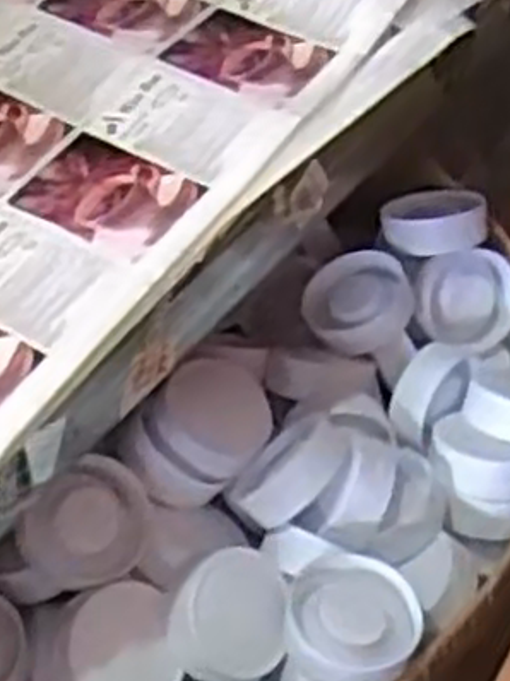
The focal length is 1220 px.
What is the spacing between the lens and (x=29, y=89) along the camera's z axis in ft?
1.996

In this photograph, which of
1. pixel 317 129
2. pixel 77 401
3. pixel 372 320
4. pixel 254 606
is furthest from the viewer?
pixel 372 320

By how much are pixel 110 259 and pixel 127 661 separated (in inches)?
8.24

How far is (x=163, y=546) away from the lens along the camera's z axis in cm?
67.0

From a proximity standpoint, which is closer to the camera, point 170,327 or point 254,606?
point 170,327

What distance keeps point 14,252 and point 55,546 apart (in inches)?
7.09

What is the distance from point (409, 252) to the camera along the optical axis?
0.761 meters

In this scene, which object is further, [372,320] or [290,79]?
[372,320]

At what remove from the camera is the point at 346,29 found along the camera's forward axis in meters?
0.623

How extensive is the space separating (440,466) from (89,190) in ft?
0.896

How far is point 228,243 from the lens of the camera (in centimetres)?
55.9

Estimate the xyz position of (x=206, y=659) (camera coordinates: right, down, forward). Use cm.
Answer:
(-2.4, 16.1, 63.1)

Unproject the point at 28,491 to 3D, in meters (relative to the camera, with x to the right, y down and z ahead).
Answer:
(-0.093, 0.062, 0.512)

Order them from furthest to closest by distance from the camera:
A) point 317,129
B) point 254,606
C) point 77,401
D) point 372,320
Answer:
point 372,320
point 254,606
point 317,129
point 77,401

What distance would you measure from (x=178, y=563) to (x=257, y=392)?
0.119m

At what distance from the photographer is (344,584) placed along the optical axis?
2.079 ft

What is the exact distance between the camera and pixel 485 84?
3.540ft

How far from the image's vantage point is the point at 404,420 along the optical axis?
0.732 m

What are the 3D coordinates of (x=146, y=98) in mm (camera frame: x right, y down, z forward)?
(-54, -120, 599)

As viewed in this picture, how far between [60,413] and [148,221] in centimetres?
9.7

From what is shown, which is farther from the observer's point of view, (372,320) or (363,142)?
(372,320)

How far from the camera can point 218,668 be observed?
632mm

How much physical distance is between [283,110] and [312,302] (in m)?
0.212
